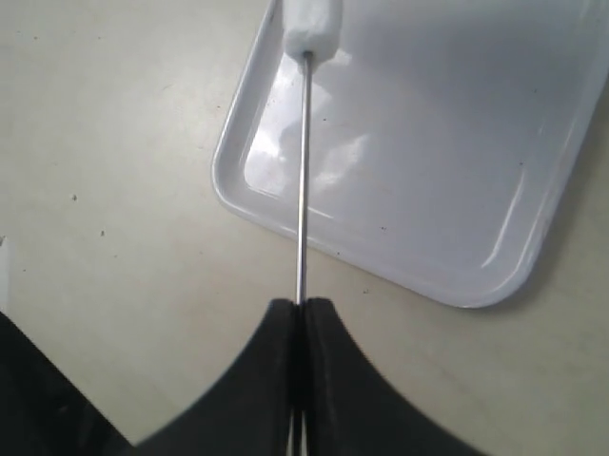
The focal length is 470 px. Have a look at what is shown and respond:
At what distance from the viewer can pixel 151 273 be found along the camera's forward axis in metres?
0.330

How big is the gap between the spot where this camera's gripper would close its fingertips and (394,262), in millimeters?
137

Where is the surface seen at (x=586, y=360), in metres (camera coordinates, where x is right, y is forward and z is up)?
(0.122, 0.204, -0.066)

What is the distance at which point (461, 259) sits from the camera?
23.3 cm

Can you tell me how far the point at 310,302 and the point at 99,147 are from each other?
1.045 ft

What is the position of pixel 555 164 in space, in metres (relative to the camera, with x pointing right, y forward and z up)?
(0.116, 0.218, 0.020)

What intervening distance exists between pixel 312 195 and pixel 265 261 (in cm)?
5.1

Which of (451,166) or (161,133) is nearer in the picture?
(451,166)

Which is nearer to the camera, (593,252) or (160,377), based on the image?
(593,252)

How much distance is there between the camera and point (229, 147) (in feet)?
1.012

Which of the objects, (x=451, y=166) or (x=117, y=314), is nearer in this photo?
(x=451, y=166)

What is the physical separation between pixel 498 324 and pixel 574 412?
4.6cm

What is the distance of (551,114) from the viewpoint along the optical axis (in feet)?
0.731

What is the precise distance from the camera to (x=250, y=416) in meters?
0.068

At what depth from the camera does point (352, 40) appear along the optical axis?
28.0 centimetres

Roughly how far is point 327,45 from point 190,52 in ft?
0.800

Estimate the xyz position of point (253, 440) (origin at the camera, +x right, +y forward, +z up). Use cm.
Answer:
(-0.6, 6.1, -3.0)

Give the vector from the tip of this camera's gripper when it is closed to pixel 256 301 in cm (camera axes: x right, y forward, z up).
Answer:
(-2.8, 16.7, -2.5)

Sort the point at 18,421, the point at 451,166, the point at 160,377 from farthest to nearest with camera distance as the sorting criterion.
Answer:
the point at 18,421 → the point at 160,377 → the point at 451,166

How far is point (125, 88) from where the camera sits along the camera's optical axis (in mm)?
371

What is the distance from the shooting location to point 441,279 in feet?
0.771

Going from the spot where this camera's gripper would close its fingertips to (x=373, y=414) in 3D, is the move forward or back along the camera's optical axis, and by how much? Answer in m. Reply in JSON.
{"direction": "back", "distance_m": 0.050}

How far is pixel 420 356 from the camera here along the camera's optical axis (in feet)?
0.777

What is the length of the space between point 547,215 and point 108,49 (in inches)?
13.74

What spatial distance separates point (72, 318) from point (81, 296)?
0.018 metres

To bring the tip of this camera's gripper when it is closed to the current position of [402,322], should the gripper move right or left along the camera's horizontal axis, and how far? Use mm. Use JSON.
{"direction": "right", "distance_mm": 52}

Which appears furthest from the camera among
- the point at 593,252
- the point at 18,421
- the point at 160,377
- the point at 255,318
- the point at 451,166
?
the point at 18,421
